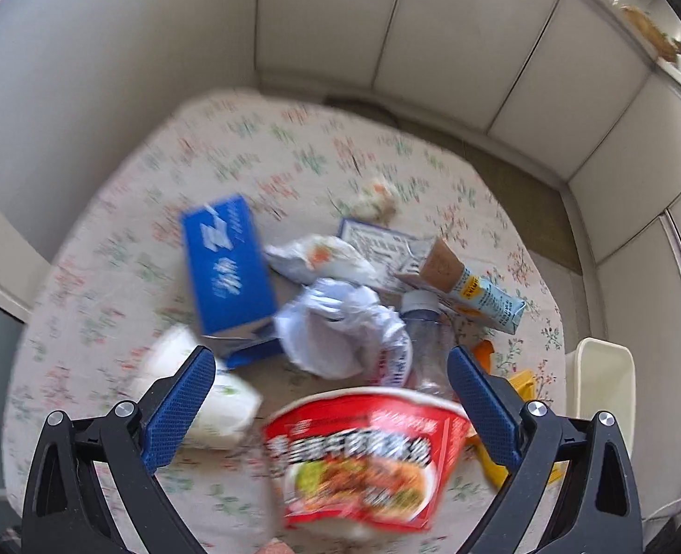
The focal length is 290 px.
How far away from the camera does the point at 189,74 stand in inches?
18.37

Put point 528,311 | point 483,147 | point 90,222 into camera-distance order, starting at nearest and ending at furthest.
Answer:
1. point 90,222
2. point 528,311
3. point 483,147

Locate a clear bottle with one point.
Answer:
(426, 343)

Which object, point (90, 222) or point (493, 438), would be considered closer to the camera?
point (493, 438)

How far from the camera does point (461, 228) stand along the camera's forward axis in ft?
1.04

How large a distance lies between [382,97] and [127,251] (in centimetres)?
84.0

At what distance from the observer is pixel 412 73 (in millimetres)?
670

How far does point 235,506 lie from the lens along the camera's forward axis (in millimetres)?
154

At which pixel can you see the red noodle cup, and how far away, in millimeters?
(356, 455), 129 millimeters

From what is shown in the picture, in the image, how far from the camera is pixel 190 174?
0.893ft

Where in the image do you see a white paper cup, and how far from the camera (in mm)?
(228, 412), 161 mm

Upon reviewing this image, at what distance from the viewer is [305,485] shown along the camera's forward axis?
0.401 feet

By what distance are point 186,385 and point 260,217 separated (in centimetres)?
20.5

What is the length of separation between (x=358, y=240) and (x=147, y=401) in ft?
0.70

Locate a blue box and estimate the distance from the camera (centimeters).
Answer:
[226,264], 19.9 centimeters

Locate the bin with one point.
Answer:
[603, 385]

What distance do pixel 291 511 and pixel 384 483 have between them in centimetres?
5.2

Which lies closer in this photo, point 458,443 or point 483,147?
point 458,443

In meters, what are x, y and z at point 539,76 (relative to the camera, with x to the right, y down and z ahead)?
(0.584, -0.572, 0.522)

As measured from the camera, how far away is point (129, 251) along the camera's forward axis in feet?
0.74

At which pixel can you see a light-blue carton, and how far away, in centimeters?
(482,292), 20.7 centimeters

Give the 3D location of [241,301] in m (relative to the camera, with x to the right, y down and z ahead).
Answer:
(-0.069, 0.017, 0.192)

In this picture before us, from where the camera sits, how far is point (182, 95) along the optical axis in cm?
48.5
